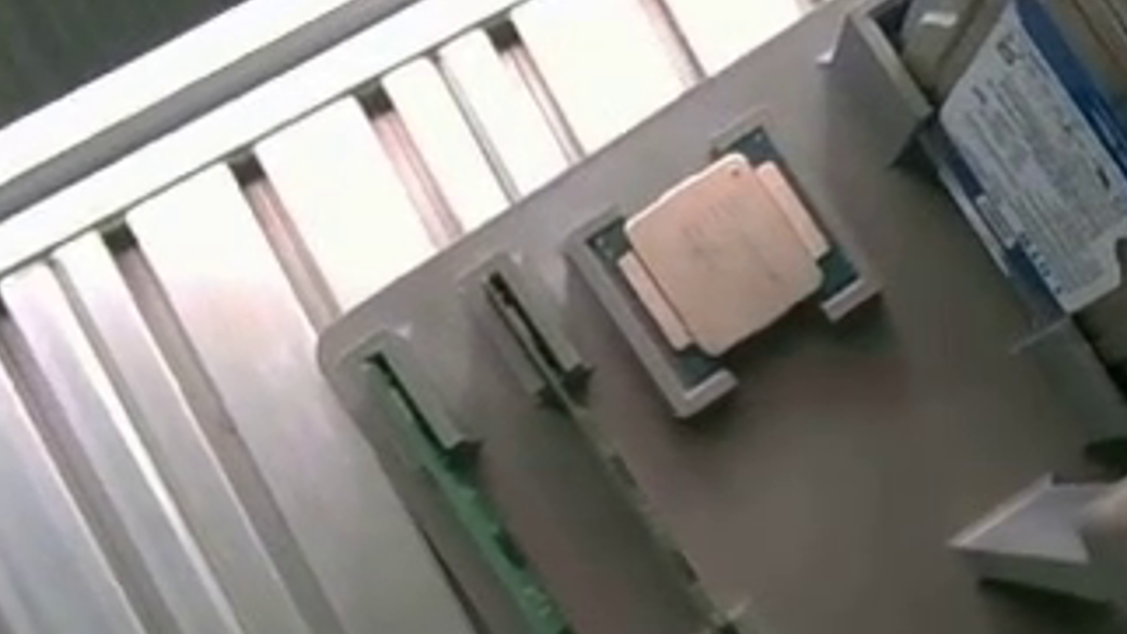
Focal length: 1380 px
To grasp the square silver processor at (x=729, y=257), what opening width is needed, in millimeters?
approx. 48 mm

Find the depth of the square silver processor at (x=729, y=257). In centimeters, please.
approx. 36.0 cm

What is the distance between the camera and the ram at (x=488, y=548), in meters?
approx. 0.346 m

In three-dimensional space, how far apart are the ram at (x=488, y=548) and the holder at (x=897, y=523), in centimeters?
approx. 11.0 cm

